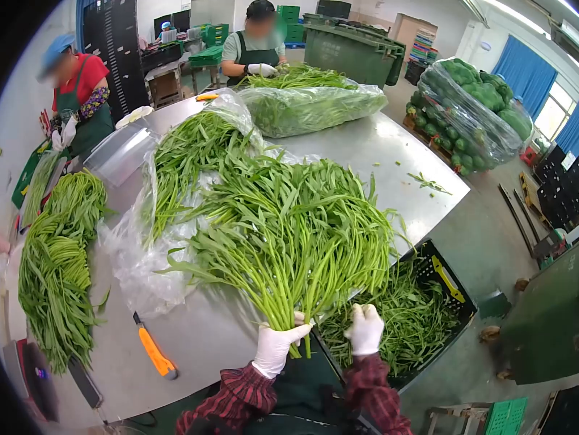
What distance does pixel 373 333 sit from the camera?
0.359 m

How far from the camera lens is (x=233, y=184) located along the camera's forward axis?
62.0 centimetres

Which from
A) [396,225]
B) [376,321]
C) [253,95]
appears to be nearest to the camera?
[376,321]

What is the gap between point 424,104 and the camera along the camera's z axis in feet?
6.989

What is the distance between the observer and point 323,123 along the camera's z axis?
858 mm

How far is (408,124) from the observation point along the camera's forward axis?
2539mm

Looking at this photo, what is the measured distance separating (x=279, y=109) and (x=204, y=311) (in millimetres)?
693

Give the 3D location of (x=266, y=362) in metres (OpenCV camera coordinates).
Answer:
(-0.043, 0.232, 0.305)

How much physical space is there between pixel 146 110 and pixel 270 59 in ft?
3.455

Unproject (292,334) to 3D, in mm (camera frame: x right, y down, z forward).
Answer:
(1, 197, 341)

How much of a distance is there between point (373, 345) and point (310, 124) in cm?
79.8

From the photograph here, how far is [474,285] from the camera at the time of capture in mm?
1395

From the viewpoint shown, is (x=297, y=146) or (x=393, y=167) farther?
(x=297, y=146)

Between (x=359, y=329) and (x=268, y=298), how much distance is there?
7.29 inches

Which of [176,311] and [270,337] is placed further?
[176,311]

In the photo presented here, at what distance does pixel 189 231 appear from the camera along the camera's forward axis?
0.560 metres

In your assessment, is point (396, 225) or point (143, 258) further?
point (396, 225)

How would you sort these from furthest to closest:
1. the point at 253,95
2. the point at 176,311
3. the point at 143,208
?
the point at 253,95
the point at 143,208
the point at 176,311

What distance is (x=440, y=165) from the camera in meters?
0.868

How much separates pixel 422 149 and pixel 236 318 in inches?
41.74

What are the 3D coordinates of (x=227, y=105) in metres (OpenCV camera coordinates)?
(-0.265, -0.460, 0.814)

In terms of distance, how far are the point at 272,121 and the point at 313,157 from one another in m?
0.211

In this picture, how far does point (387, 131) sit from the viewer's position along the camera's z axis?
96.0cm
